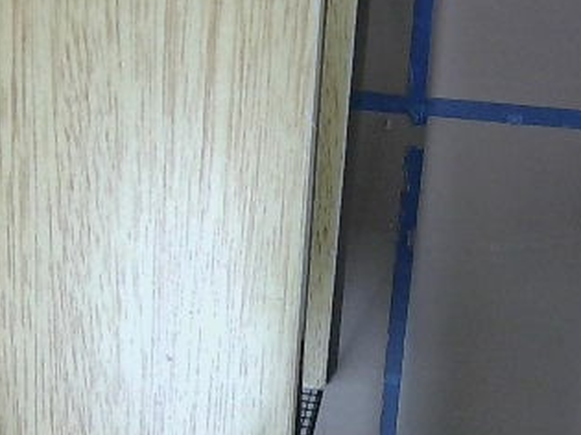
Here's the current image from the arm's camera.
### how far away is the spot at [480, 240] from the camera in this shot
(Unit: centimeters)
46.8 centimeters.

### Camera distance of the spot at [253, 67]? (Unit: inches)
13.3 inches.

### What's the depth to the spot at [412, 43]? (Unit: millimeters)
459 millimeters.

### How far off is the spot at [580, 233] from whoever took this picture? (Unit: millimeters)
461 millimeters.

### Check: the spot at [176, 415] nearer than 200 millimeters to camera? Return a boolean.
False

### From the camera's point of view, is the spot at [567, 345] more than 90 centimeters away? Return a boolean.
False

